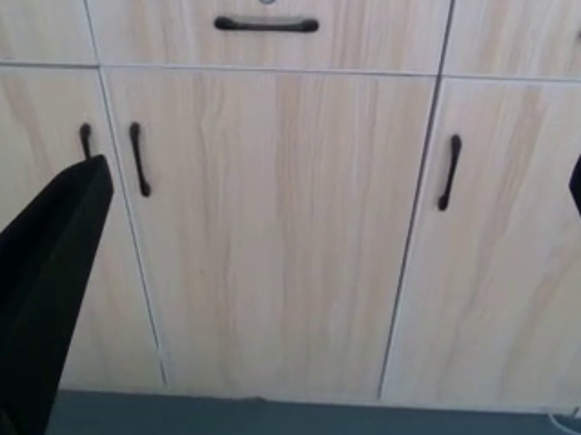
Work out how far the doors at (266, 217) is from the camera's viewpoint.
It's about 90.3 cm away.
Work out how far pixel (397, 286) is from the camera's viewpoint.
It's about 99.5 cm away.
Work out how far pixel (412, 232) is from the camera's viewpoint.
It's about 91.3 cm away.
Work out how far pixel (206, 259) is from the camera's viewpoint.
It's about 97.5 cm away.
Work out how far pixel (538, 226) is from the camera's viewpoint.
It's about 89.7 cm away.
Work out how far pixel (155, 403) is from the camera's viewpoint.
It's about 126.2 cm away.
